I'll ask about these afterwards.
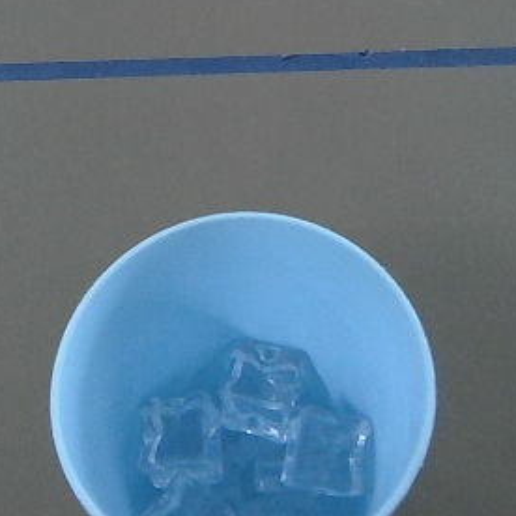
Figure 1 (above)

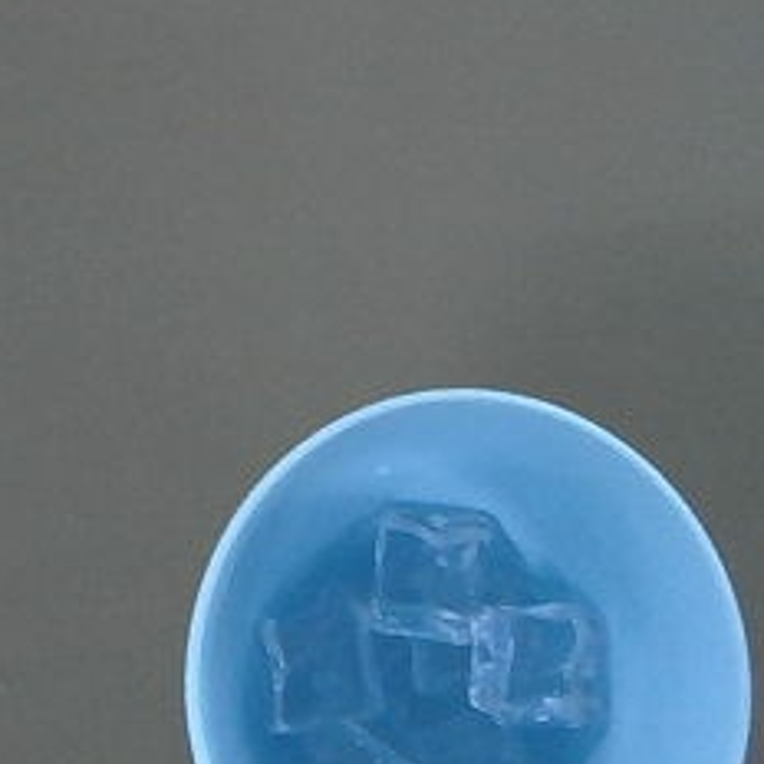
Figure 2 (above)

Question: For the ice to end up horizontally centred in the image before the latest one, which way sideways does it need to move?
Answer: right

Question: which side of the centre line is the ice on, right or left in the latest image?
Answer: right

